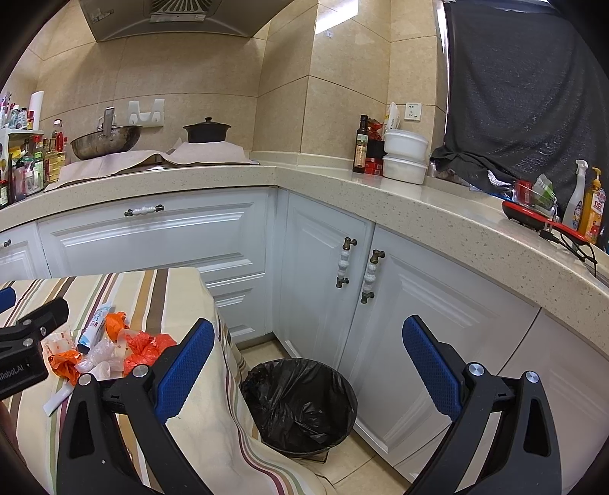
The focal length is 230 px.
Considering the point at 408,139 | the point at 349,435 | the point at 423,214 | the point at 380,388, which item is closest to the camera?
the point at 423,214

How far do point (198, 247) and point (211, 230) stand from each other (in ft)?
0.219

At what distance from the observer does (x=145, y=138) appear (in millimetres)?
808

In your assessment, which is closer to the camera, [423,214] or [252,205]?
[423,214]

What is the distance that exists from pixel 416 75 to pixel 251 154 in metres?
0.925

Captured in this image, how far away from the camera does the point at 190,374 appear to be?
85 millimetres

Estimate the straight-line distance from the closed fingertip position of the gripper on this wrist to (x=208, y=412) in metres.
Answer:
0.197

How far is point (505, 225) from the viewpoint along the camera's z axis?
29.5 centimetres

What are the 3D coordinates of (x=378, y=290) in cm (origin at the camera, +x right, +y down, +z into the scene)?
(14.3, 7.0, 45.8)

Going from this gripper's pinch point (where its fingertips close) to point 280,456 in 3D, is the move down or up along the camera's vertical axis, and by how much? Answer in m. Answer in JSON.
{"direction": "down", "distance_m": 0.279}

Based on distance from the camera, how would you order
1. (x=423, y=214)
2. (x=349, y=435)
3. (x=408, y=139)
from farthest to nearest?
(x=408, y=139), (x=349, y=435), (x=423, y=214)

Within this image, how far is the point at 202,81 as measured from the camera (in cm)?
83.4

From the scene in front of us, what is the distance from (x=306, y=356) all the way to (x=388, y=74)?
1.297 metres

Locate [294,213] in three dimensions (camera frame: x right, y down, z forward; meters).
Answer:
(-0.039, -0.125, 0.679)

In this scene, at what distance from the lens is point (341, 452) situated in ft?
1.770

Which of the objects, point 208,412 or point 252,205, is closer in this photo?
point 208,412

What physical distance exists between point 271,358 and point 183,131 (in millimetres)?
1164

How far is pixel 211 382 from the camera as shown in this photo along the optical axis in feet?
0.816

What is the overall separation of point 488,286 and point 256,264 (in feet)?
2.308

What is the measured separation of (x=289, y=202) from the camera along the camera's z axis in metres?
0.693

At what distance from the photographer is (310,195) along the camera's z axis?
554mm

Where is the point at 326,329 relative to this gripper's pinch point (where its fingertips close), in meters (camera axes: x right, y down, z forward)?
(0.051, 0.171, 0.504)

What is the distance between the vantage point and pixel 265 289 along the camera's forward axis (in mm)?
874

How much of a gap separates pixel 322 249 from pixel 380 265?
0.182 metres

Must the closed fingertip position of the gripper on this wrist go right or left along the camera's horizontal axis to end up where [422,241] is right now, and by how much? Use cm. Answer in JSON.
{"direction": "right", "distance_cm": 17.3}

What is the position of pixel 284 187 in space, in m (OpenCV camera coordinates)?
(-0.066, -0.198, 0.651)

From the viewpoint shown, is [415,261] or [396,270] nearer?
[415,261]
